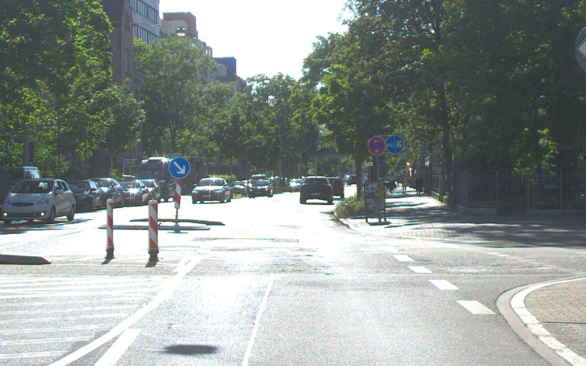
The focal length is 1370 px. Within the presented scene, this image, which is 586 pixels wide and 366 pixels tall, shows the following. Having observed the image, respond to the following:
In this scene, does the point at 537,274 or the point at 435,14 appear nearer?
the point at 537,274

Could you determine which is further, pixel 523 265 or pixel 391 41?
pixel 391 41

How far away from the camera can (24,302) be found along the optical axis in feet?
50.6

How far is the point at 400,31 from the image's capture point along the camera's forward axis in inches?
2218

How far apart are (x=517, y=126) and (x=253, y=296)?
29.6 metres

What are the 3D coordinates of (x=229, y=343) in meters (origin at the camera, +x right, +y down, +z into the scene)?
(-0.56, 1.40, 12.08)

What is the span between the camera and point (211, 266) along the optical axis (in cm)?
2167

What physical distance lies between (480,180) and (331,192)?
2533cm

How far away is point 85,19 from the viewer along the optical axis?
52.8 metres

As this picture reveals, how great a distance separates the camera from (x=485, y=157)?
5054 centimetres

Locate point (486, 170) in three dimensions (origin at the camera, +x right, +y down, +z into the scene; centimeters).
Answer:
(706, -44, 5012)

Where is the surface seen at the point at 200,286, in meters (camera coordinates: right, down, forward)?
(-1.21, 1.34, 17.79)

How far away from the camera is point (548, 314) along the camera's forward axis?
47.3 ft

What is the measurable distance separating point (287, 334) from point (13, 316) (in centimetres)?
314

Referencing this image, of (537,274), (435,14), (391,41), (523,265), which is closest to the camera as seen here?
(537,274)

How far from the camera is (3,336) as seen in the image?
12450 millimetres

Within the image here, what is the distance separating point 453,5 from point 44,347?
43.8m

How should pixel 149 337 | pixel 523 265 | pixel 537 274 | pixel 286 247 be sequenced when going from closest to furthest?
pixel 149 337
pixel 537 274
pixel 523 265
pixel 286 247

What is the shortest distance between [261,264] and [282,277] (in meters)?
2.78

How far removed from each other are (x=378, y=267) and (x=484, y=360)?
994cm

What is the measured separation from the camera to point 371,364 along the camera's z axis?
10729 millimetres

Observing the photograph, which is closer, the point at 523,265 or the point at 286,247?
the point at 523,265

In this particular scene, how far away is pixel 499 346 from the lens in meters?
12.0
